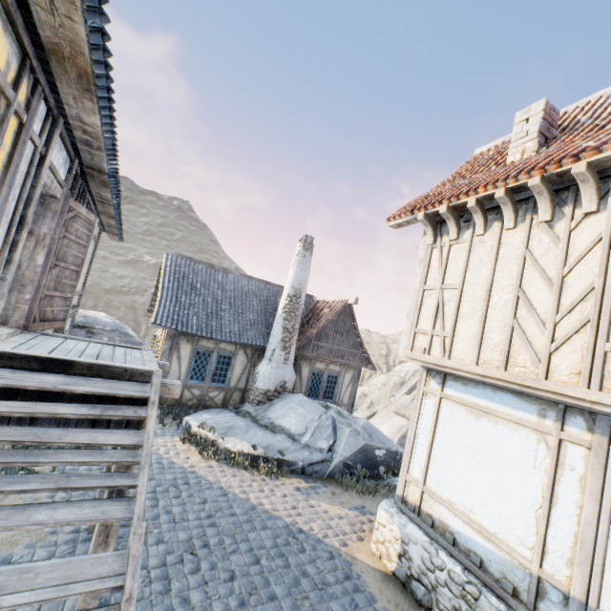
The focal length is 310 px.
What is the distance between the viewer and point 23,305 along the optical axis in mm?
4645

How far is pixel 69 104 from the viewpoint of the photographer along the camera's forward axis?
3.33 metres

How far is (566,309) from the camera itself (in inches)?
157

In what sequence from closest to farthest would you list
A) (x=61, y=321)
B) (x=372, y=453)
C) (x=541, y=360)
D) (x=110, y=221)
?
(x=541, y=360)
(x=61, y=321)
(x=110, y=221)
(x=372, y=453)

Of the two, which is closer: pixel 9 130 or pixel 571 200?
pixel 9 130

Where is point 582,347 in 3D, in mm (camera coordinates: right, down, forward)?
(3427, 513, 3775)

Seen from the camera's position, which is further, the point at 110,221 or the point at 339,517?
the point at 110,221

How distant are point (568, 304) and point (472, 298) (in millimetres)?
1410

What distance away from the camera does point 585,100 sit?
634 centimetres

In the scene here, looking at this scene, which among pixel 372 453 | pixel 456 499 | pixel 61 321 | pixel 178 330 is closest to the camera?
pixel 456 499

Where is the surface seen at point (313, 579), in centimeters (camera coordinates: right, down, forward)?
(14, 464, 519)

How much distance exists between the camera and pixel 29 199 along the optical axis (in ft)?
11.8

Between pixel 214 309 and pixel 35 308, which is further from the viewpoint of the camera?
pixel 214 309

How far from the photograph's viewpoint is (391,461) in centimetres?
998

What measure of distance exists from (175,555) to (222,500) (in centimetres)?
180

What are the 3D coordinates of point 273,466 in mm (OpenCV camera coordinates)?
(-909, 4575, 8688)

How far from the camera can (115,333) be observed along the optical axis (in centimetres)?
1227

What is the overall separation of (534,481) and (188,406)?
10718 millimetres

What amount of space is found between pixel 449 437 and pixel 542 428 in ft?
5.31

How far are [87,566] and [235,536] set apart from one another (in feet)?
13.3

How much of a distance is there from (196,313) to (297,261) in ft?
15.2

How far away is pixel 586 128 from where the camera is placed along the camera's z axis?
5.25 m

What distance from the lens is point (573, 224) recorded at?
416 cm
